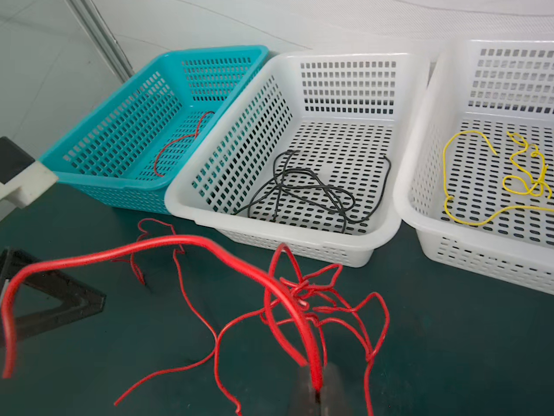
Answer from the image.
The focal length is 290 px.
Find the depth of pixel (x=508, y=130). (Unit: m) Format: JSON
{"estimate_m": 0.399}
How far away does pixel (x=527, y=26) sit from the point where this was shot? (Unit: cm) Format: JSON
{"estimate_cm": 38.1}
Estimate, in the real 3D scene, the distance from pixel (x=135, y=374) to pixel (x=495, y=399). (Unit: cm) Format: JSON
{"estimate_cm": 36.3}
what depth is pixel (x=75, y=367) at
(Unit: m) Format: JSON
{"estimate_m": 0.376}
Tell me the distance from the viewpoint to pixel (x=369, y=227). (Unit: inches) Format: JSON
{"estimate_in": 14.5}
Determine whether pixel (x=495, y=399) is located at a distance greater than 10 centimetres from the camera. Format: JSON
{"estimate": true}
